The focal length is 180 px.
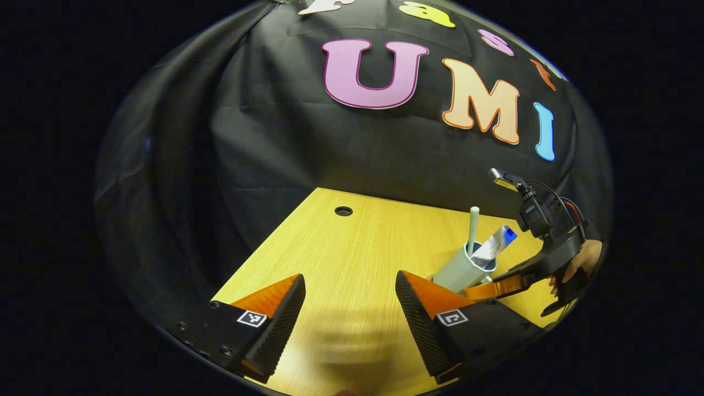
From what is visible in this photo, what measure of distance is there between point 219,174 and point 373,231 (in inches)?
24.25

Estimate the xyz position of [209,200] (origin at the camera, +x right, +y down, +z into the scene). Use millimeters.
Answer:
(-551, -8, 516)

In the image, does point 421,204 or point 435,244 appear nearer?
point 435,244

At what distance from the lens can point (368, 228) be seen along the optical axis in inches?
17.55

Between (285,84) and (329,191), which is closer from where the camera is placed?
(285,84)

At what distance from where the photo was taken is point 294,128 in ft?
1.630

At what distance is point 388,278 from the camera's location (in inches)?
11.87

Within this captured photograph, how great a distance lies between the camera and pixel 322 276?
29.1 cm

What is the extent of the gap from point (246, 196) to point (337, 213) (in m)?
0.390

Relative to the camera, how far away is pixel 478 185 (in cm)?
51.2

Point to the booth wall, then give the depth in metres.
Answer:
(274,138), 0.512 metres

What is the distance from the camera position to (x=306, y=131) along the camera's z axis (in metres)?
0.502

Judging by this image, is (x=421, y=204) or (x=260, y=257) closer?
(x=260, y=257)

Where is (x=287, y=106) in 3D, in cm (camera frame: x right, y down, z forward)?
(-20.2, -34.1, 45.3)

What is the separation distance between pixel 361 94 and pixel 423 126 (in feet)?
0.688

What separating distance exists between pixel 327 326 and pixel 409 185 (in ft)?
1.701

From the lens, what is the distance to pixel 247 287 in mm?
232

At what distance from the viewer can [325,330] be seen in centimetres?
19.1
